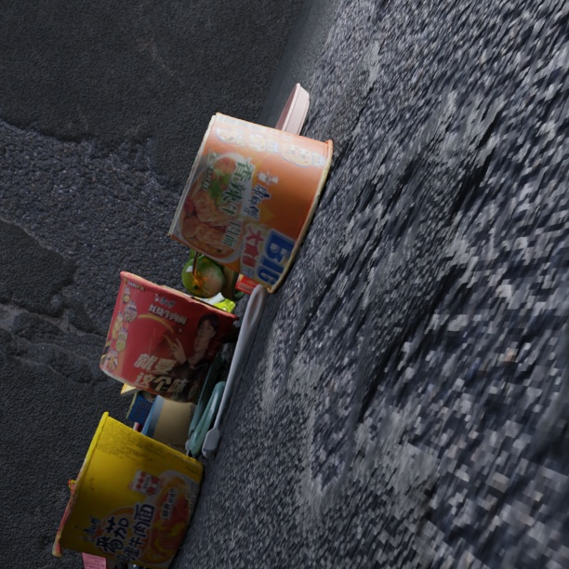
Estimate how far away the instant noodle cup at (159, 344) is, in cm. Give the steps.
Edge pixels: (118, 289), (232, 332)
True span ≈ 13.2 cm
Span in pixels = sqrt((232 - 118)^2 + (332 - 289)^2) = 122 px
Focal length ≈ 850 px
Distance = focal length * true span / span in pixels = 850 * 13.2 / 122 = 92.0 cm
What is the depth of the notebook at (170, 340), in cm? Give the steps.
Edge pixels: (116, 297), (229, 333)
True span ≈ 16.8 cm
Span in pixels = sqrt((229 - 116)^2 + (333 - 297)^2) = 119 px
Distance = focal length * true span / span in pixels = 850 * 16.8 / 119 = 120.0 cm
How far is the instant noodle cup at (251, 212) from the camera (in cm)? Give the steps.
Edge pixels: (275, 129), (223, 266)
True span ≈ 13.5 cm
Span in pixels = sqrt((275 - 223)^2 + (266 - 129)^2) = 147 px
Distance = focal length * true span / span in pixels = 850 * 13.5 / 147 = 78.1 cm
